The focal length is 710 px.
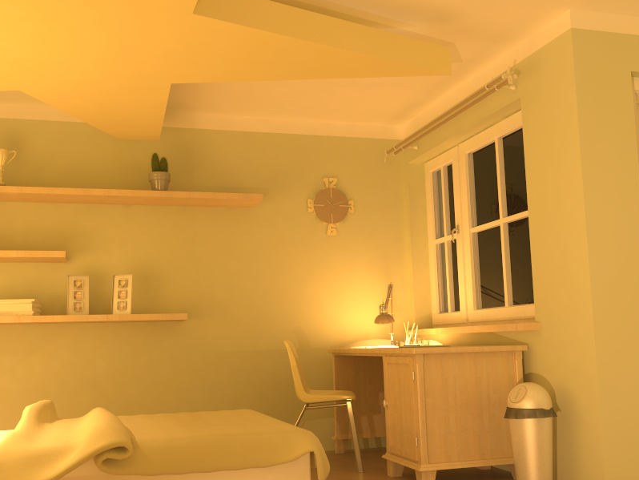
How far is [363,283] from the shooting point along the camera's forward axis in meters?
5.27

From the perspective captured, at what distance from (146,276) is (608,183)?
292 cm

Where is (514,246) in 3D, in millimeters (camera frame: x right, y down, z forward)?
(1180, 41, 4363)

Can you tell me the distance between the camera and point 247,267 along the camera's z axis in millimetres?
5013

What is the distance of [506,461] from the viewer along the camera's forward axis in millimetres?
3767

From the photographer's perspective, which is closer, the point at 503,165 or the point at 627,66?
the point at 627,66

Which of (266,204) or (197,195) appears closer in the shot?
(197,195)

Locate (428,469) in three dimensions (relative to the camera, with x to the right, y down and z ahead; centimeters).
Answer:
(56, 117, 362)

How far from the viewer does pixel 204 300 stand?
16.0ft

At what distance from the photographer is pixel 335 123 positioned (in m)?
5.38

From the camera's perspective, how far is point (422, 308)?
210 inches

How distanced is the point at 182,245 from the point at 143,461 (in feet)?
8.33

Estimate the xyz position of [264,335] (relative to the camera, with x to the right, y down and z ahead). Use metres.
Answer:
(-0.39, 0.67, 4.98)

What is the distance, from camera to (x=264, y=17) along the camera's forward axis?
321 centimetres

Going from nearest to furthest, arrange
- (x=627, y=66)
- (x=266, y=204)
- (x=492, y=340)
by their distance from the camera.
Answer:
1. (x=627, y=66)
2. (x=492, y=340)
3. (x=266, y=204)

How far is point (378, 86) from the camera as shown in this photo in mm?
4650

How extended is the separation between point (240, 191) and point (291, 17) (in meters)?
1.96

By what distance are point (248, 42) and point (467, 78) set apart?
5.90ft

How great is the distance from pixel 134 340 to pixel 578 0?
3.31 metres

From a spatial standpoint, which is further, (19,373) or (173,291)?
(173,291)

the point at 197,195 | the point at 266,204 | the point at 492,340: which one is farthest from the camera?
the point at 266,204

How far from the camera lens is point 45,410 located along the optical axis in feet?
10.7

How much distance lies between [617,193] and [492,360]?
107 cm
